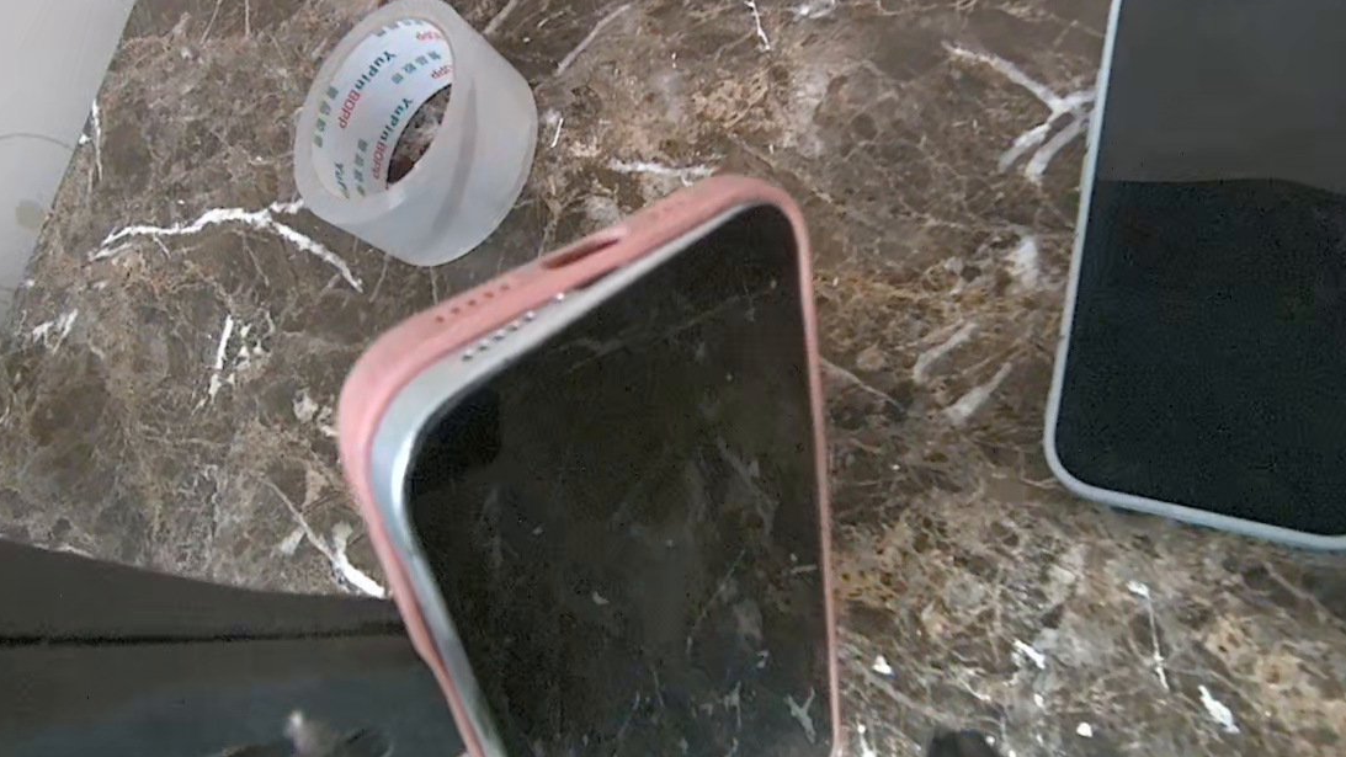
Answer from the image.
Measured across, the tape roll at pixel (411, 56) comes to 0.104m.
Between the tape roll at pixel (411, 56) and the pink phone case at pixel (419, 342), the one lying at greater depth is the tape roll.
